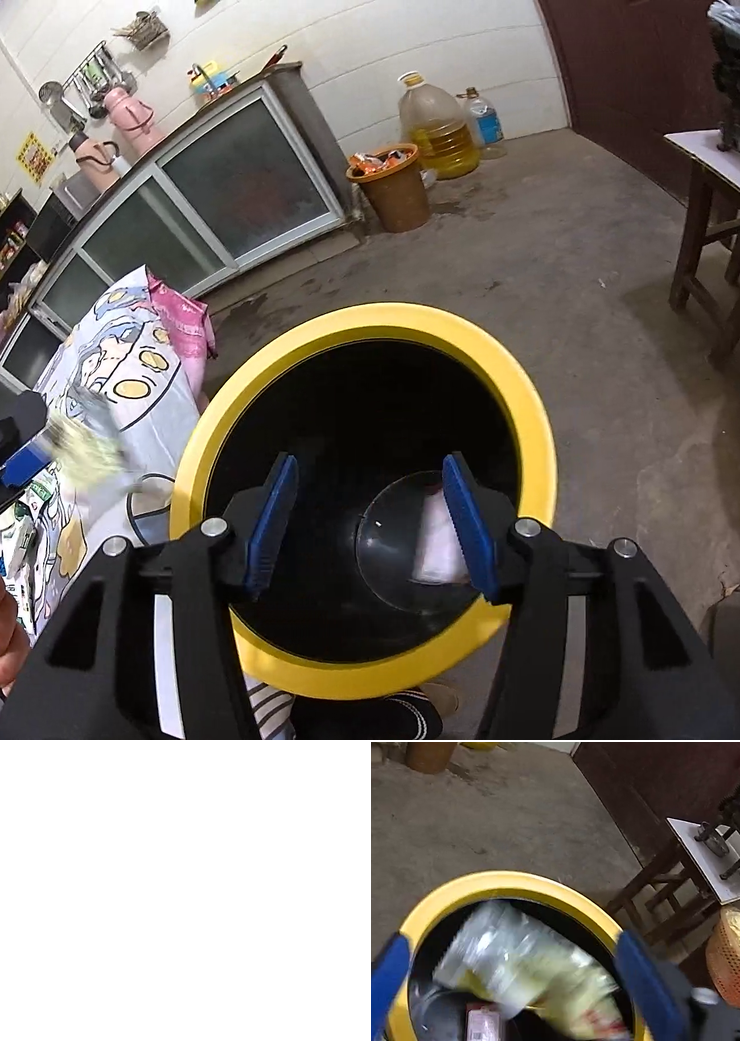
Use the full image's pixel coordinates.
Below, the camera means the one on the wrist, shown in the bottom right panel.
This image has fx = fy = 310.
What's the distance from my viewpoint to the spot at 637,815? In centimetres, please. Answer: 152.2 centimetres
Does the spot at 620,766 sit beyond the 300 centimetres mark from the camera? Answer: nope
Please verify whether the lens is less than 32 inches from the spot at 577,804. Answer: nope
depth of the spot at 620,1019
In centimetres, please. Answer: 31.9 centimetres
